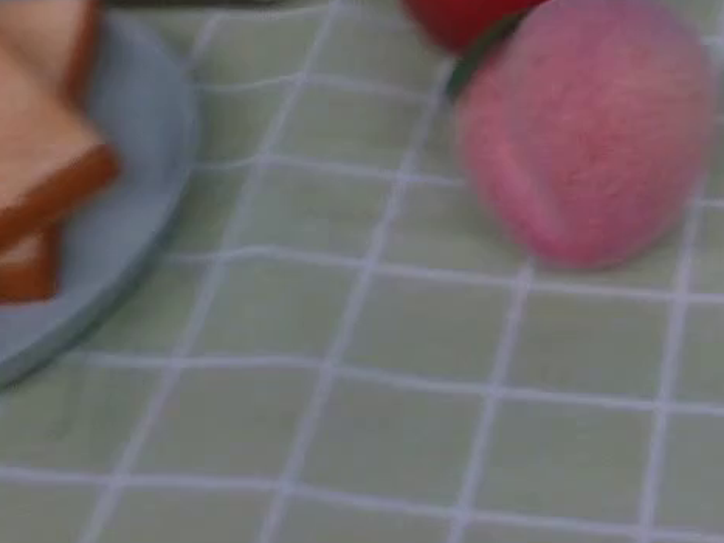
<question>Is pixel (x=696, y=241) at less than 1 m from the camera? Return a boolean.</question>
<answer>True</answer>
<question>Report the depth value at pixel (x=188, y=390). Round it. Answer in a sentence.</question>
<answer>In this image, the depth of pixel (x=188, y=390) is roughly 0.42 m.</answer>
<question>Compare pixel (x=299, y=495) with pixel (x=303, y=75): which one is closer to the camera? Answer in a sentence.</question>
<answer>Comparing pixel (x=299, y=495) and pixel (x=303, y=75), the smaller distance from the camera belongs to pixel (x=299, y=495).</answer>
<question>How far from the camera would you say pixel (x=348, y=397) is? Round it. Answer in a sentence.</question>
<answer>The depth of pixel (x=348, y=397) is 0.41 m.</answer>
<question>which of pixel (x=589, y=501) and pixel (x=185, y=114) does the camera see from farther away
Answer in a sentence.</question>
<answer>Of the two, pixel (x=589, y=501) and pixel (x=185, y=114), the farther is pixel (x=185, y=114).</answer>
<question>Between pixel (x=185, y=114) and pixel (x=303, y=75), what's the distance? Round it. Answer in a sentence.</question>
<answer>Taking depth into account, pixel (x=185, y=114) and pixel (x=303, y=75) are 0.05 m apart.</answer>
<question>How far apart, point to point, are pixel (x=589, y=501) and pixel (x=348, y=397)? Round it. Answer in a sentence.</question>
<answer>The straight-line distance between pixel (x=589, y=501) and pixel (x=348, y=397) is 0.08 m.</answer>
<question>Estimate the real-world distance between pixel (x=696, y=241) and pixel (x=299, y=495). Round it. Answer in a sentence.</question>
<answer>Pixel (x=696, y=241) and pixel (x=299, y=495) are 0.15 m apart.</answer>
